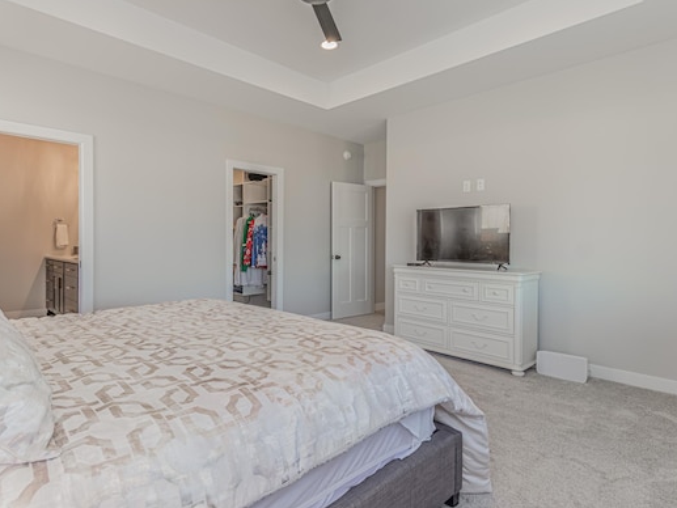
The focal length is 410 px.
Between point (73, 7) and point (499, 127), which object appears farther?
point (499, 127)

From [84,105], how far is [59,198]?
9.05ft

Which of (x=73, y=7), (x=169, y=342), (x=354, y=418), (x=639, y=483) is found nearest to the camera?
(x=354, y=418)

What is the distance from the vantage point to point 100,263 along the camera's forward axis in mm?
3443

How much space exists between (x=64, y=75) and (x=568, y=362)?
15.5ft

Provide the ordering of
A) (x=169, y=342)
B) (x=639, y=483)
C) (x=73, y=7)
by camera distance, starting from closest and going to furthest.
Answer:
(x=169, y=342), (x=639, y=483), (x=73, y=7)

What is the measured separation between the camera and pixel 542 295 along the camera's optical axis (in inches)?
149

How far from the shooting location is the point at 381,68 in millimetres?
3958

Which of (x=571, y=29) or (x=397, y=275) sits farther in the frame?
(x=397, y=275)

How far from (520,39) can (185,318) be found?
3.08 metres

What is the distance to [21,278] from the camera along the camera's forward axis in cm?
510

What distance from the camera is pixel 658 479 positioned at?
6.61ft

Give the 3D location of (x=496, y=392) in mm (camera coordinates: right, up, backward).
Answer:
(1158, -1016, -3106)

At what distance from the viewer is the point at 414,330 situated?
13.5 ft

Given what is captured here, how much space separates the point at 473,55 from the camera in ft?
11.0

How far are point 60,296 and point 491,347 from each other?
471 centimetres

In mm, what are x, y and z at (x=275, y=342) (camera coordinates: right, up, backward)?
(-259, -359, -1650)

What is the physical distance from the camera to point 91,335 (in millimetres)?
1735

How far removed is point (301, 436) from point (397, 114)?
13.9 ft

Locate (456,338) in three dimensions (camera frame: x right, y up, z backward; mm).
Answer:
(1069, -771, -3823)

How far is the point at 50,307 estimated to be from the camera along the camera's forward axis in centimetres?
503

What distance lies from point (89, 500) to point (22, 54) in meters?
3.59
